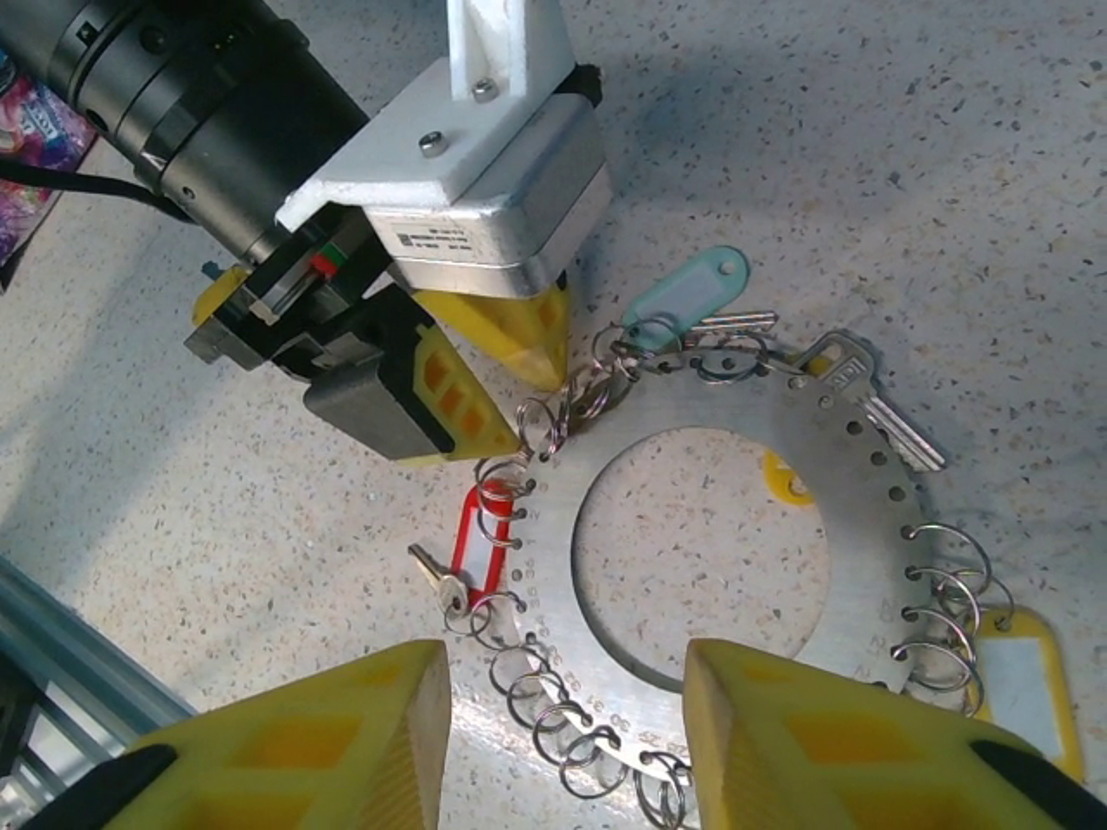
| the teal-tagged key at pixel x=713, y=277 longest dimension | 5.0 cm. |
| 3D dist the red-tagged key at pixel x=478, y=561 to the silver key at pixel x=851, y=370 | 15.0 cm. |
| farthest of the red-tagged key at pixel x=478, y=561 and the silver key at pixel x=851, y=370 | The red-tagged key. |
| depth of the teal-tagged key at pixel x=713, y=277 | 23.7 cm. |
